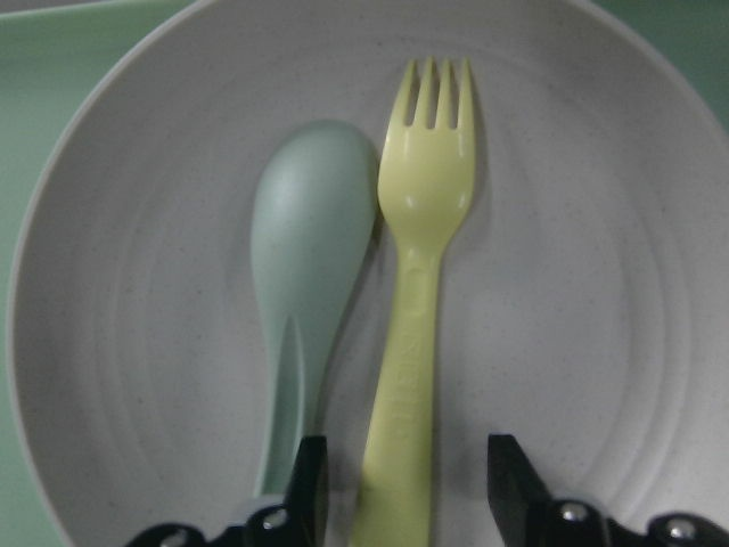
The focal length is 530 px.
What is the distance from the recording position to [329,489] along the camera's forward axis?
0.15 meters

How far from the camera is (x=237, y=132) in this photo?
15.4 centimetres

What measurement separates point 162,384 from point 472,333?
0.311ft

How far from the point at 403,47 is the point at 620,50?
0.185 ft

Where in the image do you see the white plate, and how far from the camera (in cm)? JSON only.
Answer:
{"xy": [594, 285], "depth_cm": 15.1}

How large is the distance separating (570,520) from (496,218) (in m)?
0.08

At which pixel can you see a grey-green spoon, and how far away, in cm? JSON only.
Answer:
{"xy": [304, 285], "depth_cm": 14.6}

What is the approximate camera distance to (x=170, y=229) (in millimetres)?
159

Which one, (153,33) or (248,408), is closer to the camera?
(153,33)

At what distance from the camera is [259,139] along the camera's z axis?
15.5cm

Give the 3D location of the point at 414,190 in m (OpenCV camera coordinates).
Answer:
(0.013, -0.024, 0.148)

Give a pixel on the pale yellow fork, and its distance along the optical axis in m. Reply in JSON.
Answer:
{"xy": [417, 285], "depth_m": 0.150}

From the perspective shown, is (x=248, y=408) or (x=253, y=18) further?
(x=248, y=408)

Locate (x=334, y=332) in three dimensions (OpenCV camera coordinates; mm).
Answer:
(-9, 16, 152)

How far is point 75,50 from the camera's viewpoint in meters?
0.17

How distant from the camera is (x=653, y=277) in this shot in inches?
5.73

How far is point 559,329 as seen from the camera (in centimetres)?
15.2

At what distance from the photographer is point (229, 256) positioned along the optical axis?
16.0cm

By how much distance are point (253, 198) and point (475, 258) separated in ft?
0.22
